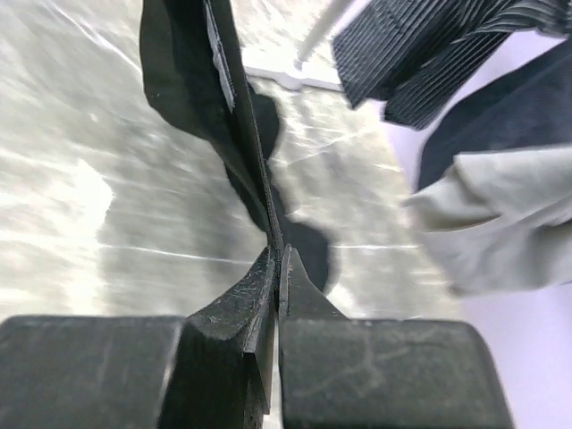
**Estimate the camera's range to the surface at (553, 290).
(a) 0.85 m
(b) 0.49 m
(c) 1.46 m**
(b)

**Find the depth of the surface at (30, 96).
(a) 0.78 m
(b) 0.37 m**
(b)

**What depth would a depth sensor at the camera report for the surface at (439, 113)?
(a) 0.73 m
(b) 1.19 m
(c) 0.28 m
(d) 0.45 m**
(d)

**i need the depth for the surface at (116, 180)
(a) 0.38 m
(b) 0.26 m**
(a)

**Which sits further from the lens, the surface at (399, 239) or the surface at (424, 82)?
(a) the surface at (399, 239)
(b) the surface at (424, 82)**
(a)

**Is the gap between the camera and the surface at (94, 115) smaller than 0.23 m?
(a) Yes
(b) No**
(b)

**how far away is the surface at (424, 82) from the surface at (553, 290)
(a) 0.25 m
(b) 0.35 m
(c) 0.18 m**
(b)

**Distance from the surface at (399, 239) to the surface at (439, 113)?
(a) 0.11 m
(b) 0.22 m
(c) 0.06 m**
(b)

